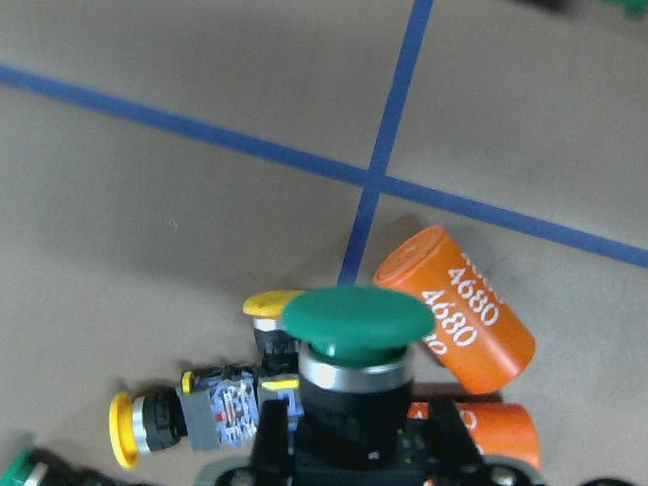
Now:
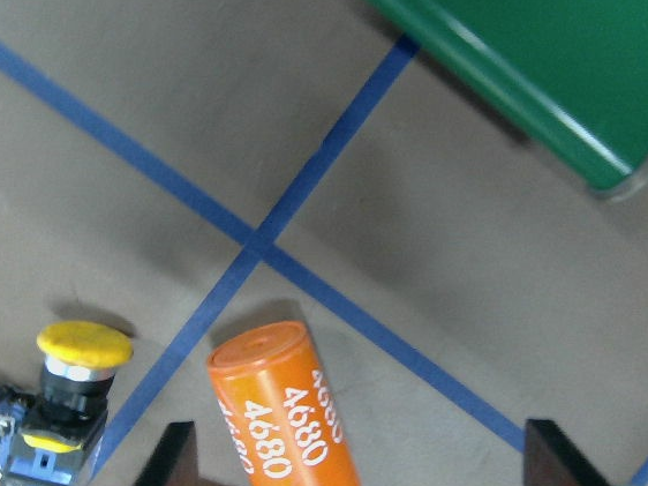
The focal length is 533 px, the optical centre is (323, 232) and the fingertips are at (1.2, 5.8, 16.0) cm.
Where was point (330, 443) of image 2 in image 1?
[497, 305]
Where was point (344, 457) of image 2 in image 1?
[511, 314]
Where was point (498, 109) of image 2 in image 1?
out of view
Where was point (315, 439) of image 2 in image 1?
[485, 303]
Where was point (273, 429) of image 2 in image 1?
[451, 306]
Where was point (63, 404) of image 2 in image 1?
[283, 352]
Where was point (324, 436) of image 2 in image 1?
[491, 300]
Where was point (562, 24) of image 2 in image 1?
out of view
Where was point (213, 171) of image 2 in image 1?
[319, 136]
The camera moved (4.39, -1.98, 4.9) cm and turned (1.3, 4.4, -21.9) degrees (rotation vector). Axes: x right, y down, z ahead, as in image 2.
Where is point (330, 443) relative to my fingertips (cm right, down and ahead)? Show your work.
Match in image 1: (497, 305)
Lens distortion: small
With the camera's turn undone = (497, 305) rotated by (-1.3, -4.4, 21.9) degrees = (413, 367)
Shift in x = 413 − 330 = 83 px
Pixels from centre = 413 − 323 = 90 px
Depth = (focal length × move right − pixels from centre × move ahead) ÷ shift = (533 × 4.39 − 90 × 4.9) ÷ 83 = (2339.87 − 441) ÷ 83 = 1898.87 ÷ 83 = 22.9 cm
Right of the camera = (x − centre x) × depth ÷ focal length = (330 − 323) × 22.9 ÷ 533 = 0.3 cm
Down from the camera = (y − centre y) × depth ÷ focal length = (443 − 232) × 22.9 ÷ 533 = 9.1 cm
Offset = (right, down, depth) − fingertips = (0.3, 9.1, 22.9) − (1.2, 5.8, 16.0) = (-0.9, 3.3, 6.9) cm
Would the fingertips close on that exact spot? no
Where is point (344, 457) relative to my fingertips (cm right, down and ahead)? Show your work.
Match in image 1: (511, 314)
Lens distortion: small
With the camera's turn undone = (511, 314) rotated by (-1.3, -4.4, 21.9) degrees = (423, 380)
Shift in x = 423 − 344 = 79 px
Pixels from centre = 423 − 323 = 100 px
Depth = (focal length × move right − pixels from centre × move ahead) ÷ shift = (533 × 4.39 − 100 × 4.9) ÷ 79 = (2339.87 − 490) ÷ 79 = 1849.87 ÷ 79 = 23.4 cm
Right of the camera = (x − centre x) × depth ÷ focal length = (344 − 323) × 23.4 ÷ 533 = 0.9 cm
Down from the camera = (y − centre y) × depth ÷ focal length = (457 − 232) × 23.4 ÷ 533 = 9.9 cm
Offset = (right, down, depth) − fingertips = (0.9, 9.9, 23.4) − (1.2, 5.8, 16.0) = (-0.3, 4.1, 7.4) cm
Would the fingertips close on that exact spot? no
